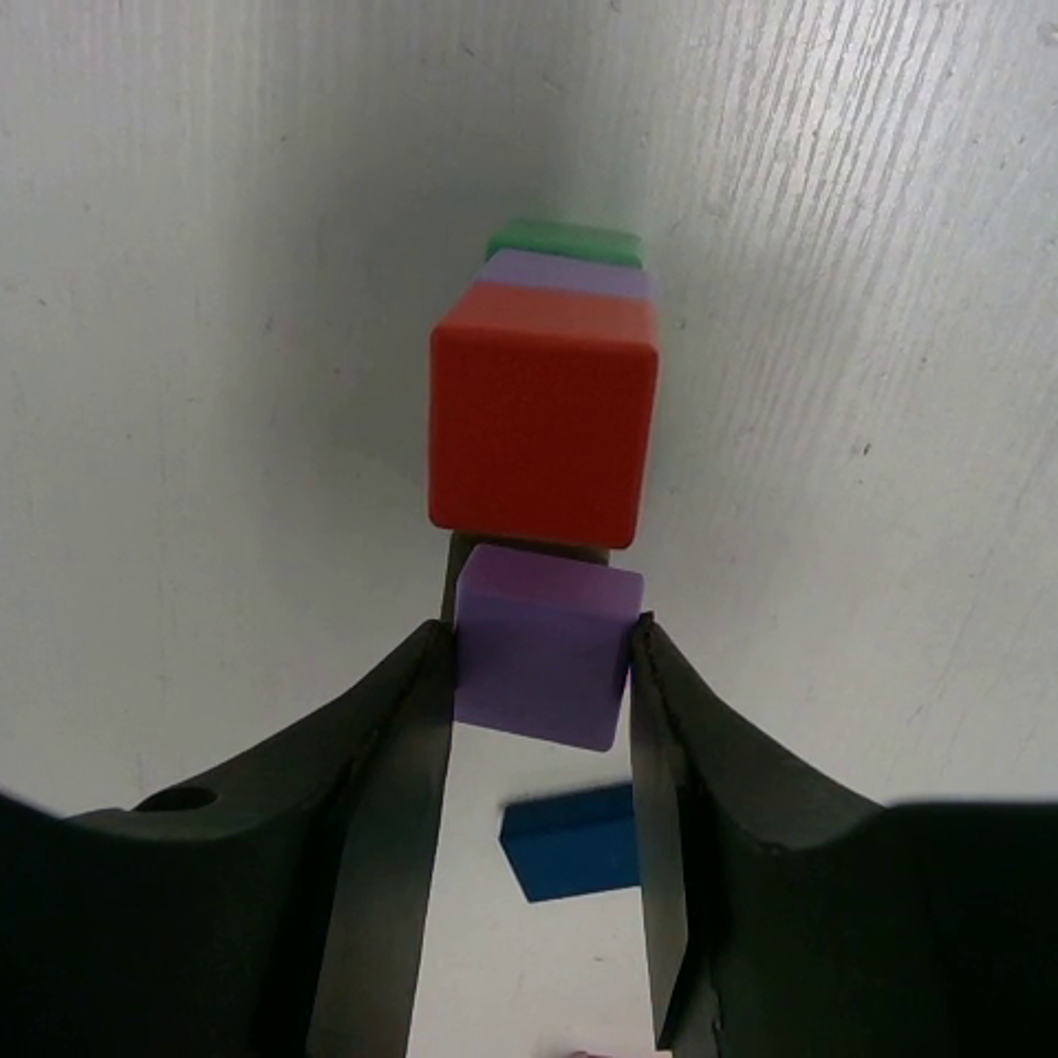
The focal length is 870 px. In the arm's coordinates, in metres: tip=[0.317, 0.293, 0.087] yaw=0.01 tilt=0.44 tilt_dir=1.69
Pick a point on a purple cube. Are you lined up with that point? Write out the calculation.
Purple cube: at (547, 649)
Going straight down, the gripper lands at: (543, 638)
Offset right in the picture ≈ 0.001 m
Offset up in the picture ≈ 0.001 m
Picture right, in the arm's axes = (cos(yaw), sin(yaw)) = (cos(0.01), sin(0.01)) = (1.000, 0.010)
Picture up, in the arm's axes = (-sin(yaw), cos(yaw)) = (-0.010, 1.000)
Move = offset right × picture right + offset up × picture up = 0.001 × (1.000, 0.010) + 0.001 × (-0.010, 1.000) = (0.001, 0.001) m
Target = tip + move = (0.317, 0.293) + (0.001, 0.001) = (0.318, 0.294) m
Distance to move = √(0.001² + 0.001²) = 0.001 m
Lined up (within 0.02 m)? 0.001 < 0.02, so yes
